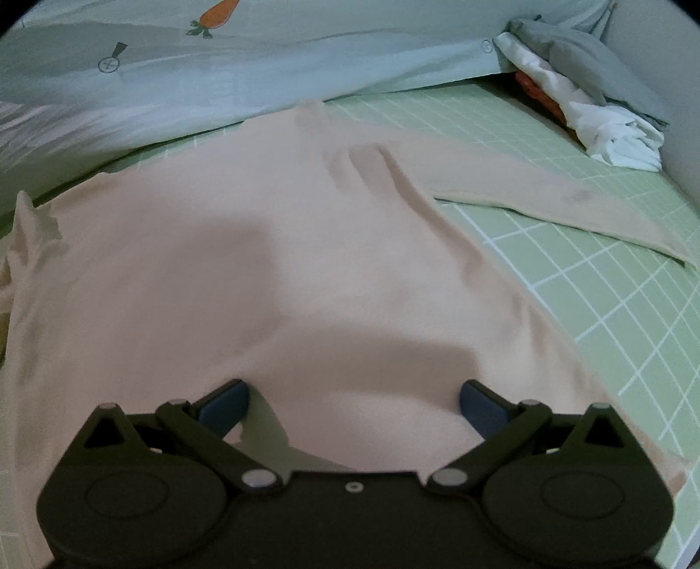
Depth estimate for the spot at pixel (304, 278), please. 18.8 centimetres
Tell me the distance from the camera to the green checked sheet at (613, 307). 18.6 centimetres
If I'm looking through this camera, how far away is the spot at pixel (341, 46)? 31.6 centimetres
